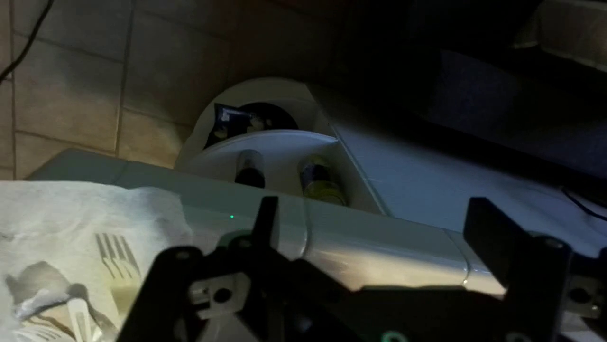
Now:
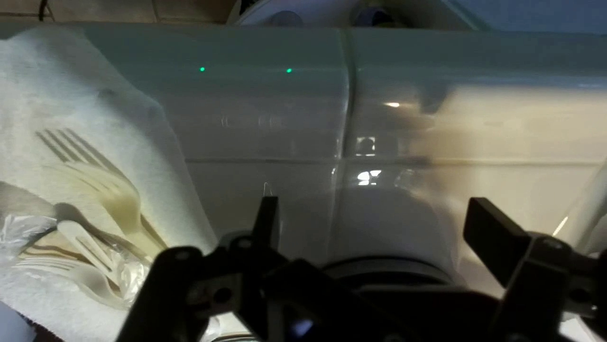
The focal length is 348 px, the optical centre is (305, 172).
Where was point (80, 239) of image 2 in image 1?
[79, 314]
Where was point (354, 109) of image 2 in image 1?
[306, 252]
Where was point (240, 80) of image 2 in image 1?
[245, 226]
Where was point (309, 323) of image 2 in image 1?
on the gripper
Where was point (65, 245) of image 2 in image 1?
[62, 318]
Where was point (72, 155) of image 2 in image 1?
[111, 252]
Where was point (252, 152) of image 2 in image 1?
hidden
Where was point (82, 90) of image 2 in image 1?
[148, 216]
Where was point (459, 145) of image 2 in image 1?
[361, 282]
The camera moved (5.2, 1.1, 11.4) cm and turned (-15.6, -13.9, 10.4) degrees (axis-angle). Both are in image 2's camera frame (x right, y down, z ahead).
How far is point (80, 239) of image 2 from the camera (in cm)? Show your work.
Match in image 1: (79, 314)
Lens distortion: small
Without the rotation = (79, 314) rotated by (15.6, 13.9, -10.4) degrees = (212, 228)
Parallax in x = 212 - 80 = 132 px
Pixels from centre = 212 - 305 = -93 px
Depth = (focal length * move right - pixels from centre * move ahead) / parallax = (348 * 5.2 - (-93) * 11.4) / 132 = (1809.6 - (-1060.2)) / 132 = 2869.8 / 132 = 21.7 cm
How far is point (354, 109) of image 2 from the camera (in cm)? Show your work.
Match in image 1: (306, 252)
Lens distortion: small
Without the rotation = (306, 252) rotated by (15.6, 13.9, -10.4) degrees = (397, 148)
Parallax in x = 397 - 354 = 43 px
Pixels from centre = 397 - 305 = 92 px
Depth = (focal length * move right - pixels from centre * move ahead) / parallax = (348 * 5.2 - 92 * 11.4) / 43 = (1809.6 - 1048.8) / 43 = 760.8 / 43 = 17.7 cm
